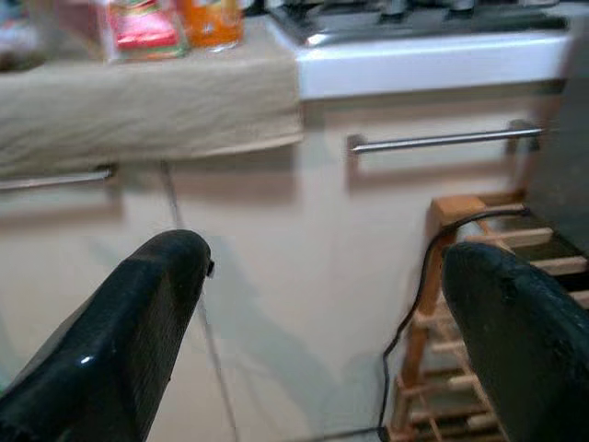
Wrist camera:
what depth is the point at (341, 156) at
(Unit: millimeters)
around 393 mm

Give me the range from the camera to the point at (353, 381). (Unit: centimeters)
around 63.5 cm

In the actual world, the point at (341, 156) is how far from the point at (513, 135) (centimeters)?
around 17.4 cm

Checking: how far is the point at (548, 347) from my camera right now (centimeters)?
around 6.3 cm

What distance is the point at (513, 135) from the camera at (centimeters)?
around 37.4 cm

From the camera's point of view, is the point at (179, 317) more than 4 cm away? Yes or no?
yes

